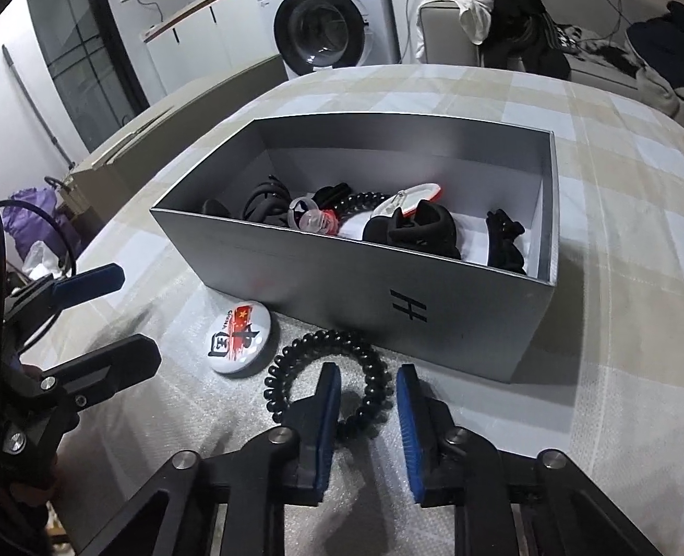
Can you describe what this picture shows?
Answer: Black gripper jaws with blue pads reach toward a black coiled hair tie beside a round badge and a grey box of small items on a table with a checked cloth.
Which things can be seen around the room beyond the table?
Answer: Front-loading washing machine, white cabinets, sofa with clothes, purple bag
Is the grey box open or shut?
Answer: Open
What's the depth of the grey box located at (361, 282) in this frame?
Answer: 4.2 in
